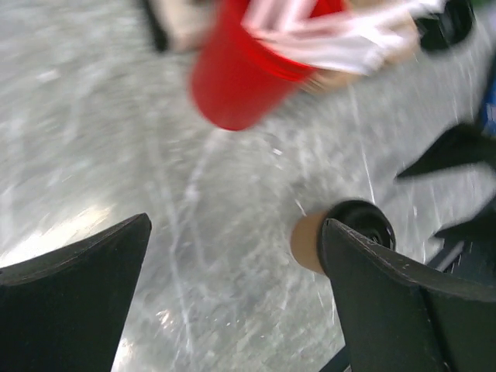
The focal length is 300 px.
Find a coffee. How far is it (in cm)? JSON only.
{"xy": [308, 242], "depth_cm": 31.2}
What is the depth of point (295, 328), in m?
0.361
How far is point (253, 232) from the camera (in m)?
0.358
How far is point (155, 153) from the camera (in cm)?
32.8
